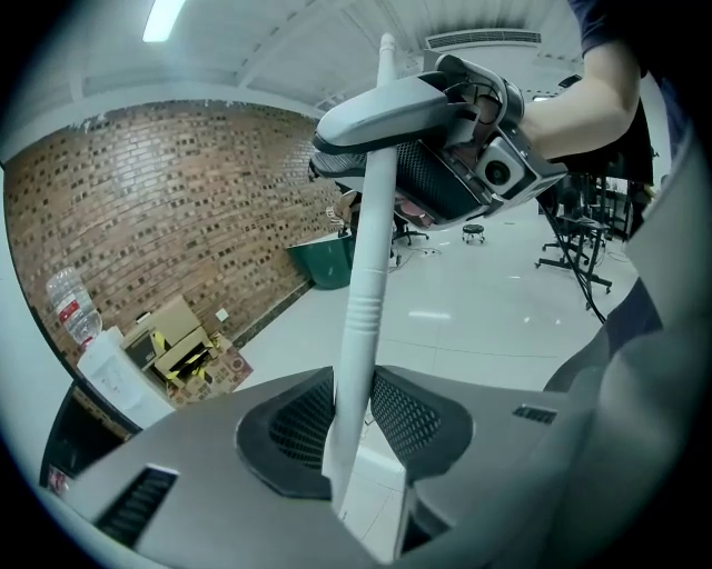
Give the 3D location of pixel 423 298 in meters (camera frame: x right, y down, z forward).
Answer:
(0.665, 0.180, 1.474)

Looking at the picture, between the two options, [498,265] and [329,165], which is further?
[498,265]

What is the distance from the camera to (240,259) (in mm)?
1457

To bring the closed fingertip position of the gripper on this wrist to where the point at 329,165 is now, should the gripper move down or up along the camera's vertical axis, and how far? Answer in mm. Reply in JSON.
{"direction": "up", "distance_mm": 132}

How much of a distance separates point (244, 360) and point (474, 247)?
10.042 feet

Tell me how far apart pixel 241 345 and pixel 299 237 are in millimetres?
1432

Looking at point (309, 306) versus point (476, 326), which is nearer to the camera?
point (476, 326)

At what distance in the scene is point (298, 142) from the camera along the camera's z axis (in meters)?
1.916

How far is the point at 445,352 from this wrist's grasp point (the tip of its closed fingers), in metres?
1.089

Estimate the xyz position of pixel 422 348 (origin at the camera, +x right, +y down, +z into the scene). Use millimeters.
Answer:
(469, 461, 1014)

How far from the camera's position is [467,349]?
889mm

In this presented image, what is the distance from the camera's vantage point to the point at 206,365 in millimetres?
846

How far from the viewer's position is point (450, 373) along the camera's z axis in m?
0.797

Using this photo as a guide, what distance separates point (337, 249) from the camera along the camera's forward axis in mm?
1700

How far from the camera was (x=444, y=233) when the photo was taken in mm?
2961

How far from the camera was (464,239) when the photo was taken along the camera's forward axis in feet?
7.979

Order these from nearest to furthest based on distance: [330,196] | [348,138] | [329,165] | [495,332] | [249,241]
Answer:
[348,138], [329,165], [495,332], [249,241], [330,196]

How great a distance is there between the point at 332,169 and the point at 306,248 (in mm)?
1547

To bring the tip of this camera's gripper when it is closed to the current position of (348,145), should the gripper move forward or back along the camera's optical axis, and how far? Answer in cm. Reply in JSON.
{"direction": "back", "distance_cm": 3.6}

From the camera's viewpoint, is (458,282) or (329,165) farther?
(458,282)

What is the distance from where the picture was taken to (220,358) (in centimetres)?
93.7

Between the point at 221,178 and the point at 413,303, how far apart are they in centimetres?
213.8

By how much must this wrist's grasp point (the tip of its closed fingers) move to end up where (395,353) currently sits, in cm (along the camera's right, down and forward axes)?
(28.4, 44.5, 92.6)

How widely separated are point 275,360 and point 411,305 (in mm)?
1246

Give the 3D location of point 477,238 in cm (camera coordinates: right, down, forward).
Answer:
(208.3, -67.2, 234.0)

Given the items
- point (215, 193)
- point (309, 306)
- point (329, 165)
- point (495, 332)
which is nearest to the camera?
point (329, 165)

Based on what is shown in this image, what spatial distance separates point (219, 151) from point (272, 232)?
3.329 feet
